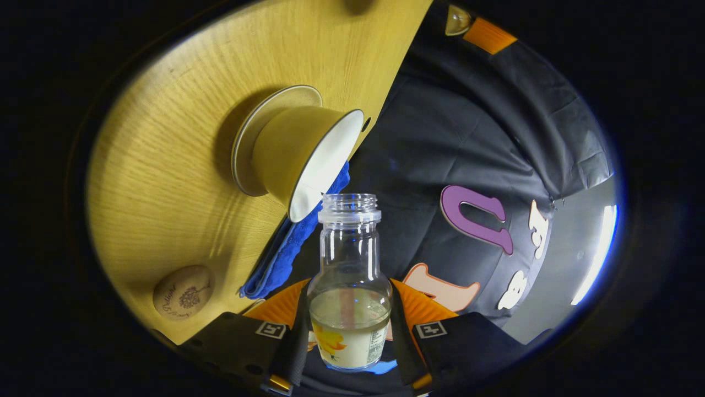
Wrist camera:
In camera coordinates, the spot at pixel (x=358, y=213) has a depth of 4.2 inches.
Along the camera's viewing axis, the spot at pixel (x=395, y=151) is 23.2 inches out.
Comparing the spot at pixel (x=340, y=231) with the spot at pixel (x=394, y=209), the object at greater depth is the spot at pixel (x=394, y=209).
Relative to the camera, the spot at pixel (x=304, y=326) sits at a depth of 3.1 inches.
